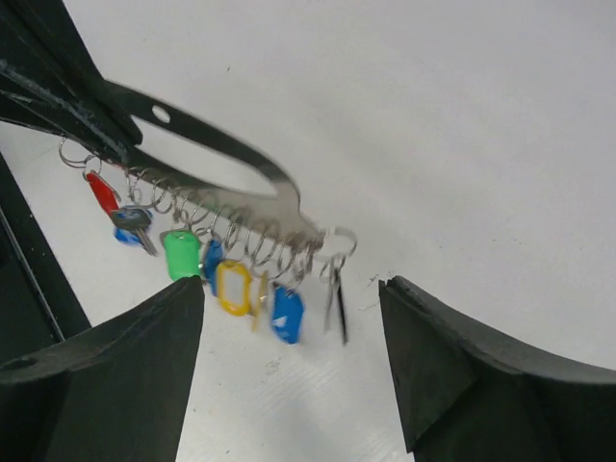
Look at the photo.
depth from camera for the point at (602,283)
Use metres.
Maybe 0.363 m.

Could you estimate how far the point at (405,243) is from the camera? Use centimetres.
Roughly 39.1 cm from the viewpoint.

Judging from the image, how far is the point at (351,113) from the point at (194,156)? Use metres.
Best guess: 0.177 m.

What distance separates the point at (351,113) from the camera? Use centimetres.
It's 45.5 cm away.

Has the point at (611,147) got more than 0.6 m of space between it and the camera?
no

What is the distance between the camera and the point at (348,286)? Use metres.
Approximately 0.378 m.

